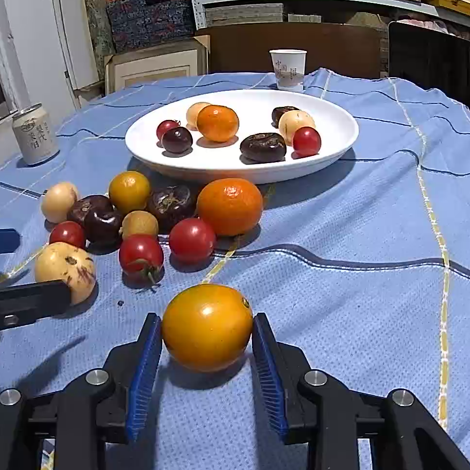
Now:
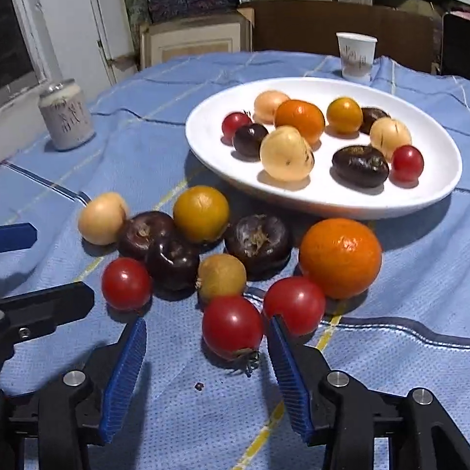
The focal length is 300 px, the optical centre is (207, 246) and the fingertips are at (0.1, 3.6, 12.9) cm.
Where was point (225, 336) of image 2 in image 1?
[132, 259]
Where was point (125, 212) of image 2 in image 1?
[76, 195]
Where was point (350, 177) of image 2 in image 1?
[254, 158]
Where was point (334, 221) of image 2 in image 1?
[224, 179]
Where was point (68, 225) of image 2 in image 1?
[34, 215]
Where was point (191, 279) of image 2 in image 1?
[117, 232]
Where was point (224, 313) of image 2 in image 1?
[133, 245]
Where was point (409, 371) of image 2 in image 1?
[295, 286]
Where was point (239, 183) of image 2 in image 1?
[161, 167]
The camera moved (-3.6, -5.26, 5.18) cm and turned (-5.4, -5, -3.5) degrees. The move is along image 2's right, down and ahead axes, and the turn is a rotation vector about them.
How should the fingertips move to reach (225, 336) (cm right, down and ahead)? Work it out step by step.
In image 1: (132, 259)
Lens distortion: small
Without the rotation = (132, 259) rotated by (5.4, 5, 3.5) degrees = (159, 227)
Shift in y = 227 - 336 = -109 px
Pixels from centre = 227 - 246 = -19 px
Depth = (focal length × move down - pixels from centre × move ahead) / shift = (300 × (-5.26) - (-19) × 5.18) / (-109) = (-1578 - (-98.42)) / (-109) = -1479.58 / (-109) = 13.6 cm
Right of the camera = (x - centre x) × depth / focal length = (225 - 207) × 13.6 / 300 = 0.8 cm
Down from the camera = (y - centre y) × depth / focal length = (336 - 246) × 13.6 / 300 = 4.1 cm
Offset = (right, down, depth) - fingertips = (0.8, 4.1, 13.6) - (0.1, 3.6, 12.9) = (0.7, 0.5, 0.7) cm
Between the fingers? maybe
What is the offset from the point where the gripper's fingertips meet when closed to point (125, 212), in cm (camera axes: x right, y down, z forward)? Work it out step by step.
In image 1: (76, 195)
Lens distortion: too large to triangulate
Depth ≈ 20.6 cm
Right of the camera ≈ -5.8 cm
Down from the camera ≈ -2.4 cm
Offset = (right, down, depth) - fingertips = (-5.8, -2.4, 20.6) - (0.1, 3.6, 12.9) = (-5.9, -6.0, 7.7) cm
Between the fingers? no
